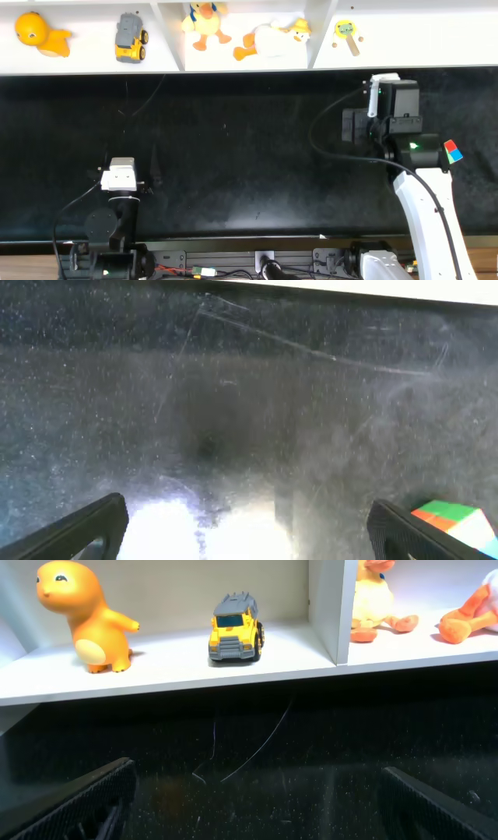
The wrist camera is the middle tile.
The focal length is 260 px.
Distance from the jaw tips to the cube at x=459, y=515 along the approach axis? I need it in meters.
Roughly 0.091m.
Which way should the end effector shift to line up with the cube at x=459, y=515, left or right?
Right.
